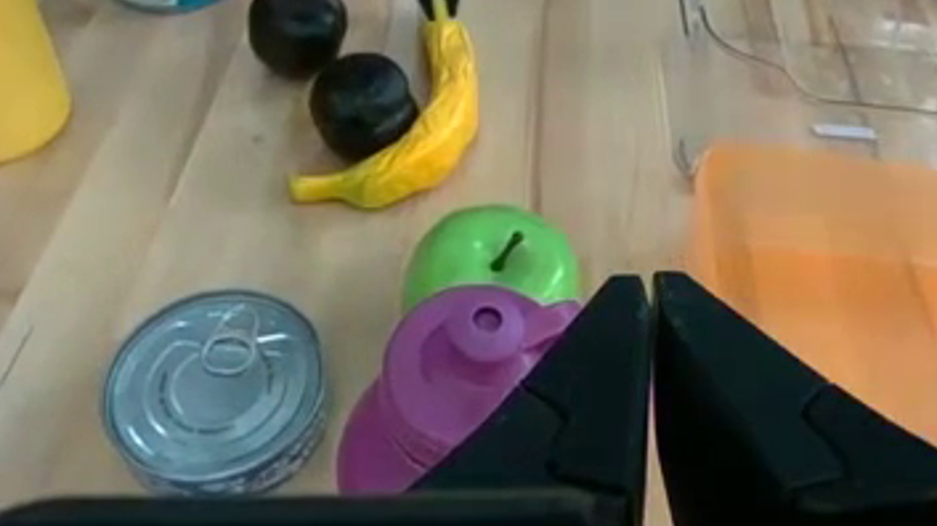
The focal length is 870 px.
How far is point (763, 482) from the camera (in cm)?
6.3
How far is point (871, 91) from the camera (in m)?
0.586
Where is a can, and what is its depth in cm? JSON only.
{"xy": [211, 389], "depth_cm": 34.8}
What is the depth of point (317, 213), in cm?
44.9
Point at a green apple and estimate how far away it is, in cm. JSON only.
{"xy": [489, 245], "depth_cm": 36.7}
